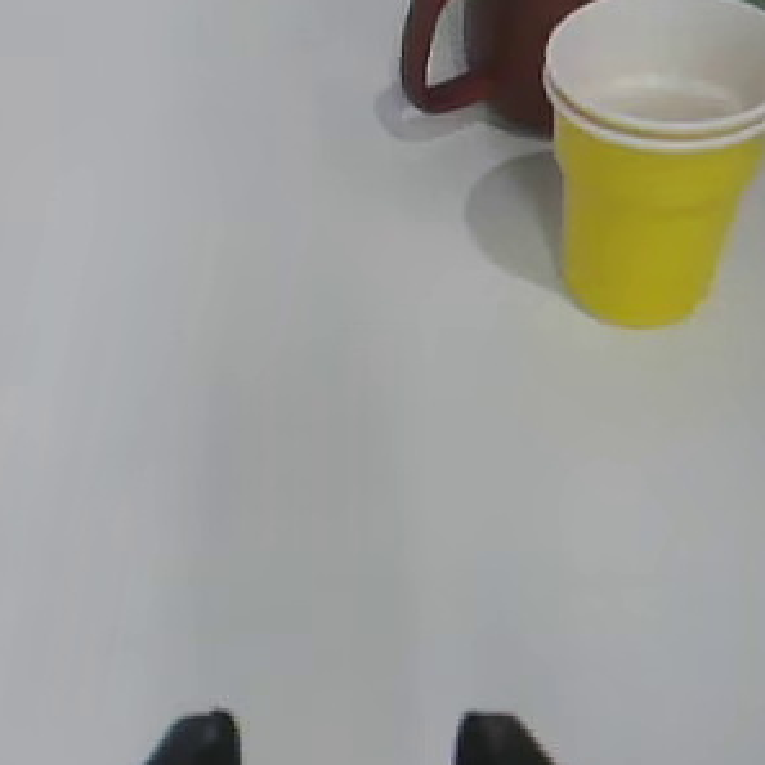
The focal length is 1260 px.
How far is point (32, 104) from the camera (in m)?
0.520
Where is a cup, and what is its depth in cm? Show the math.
Location: (658, 202)
Edge pixels: (551, 107), (745, 192)
Span in pixels = sqrt((745 - 551)^2 + (192 - 107)^2) = 212 px
Real span ≈ 6.2 cm
Distance = focal length * real span / span in pixels = 1260 * 6.2 / 212 = 36.8 cm
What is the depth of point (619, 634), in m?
0.328
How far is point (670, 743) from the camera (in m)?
0.307
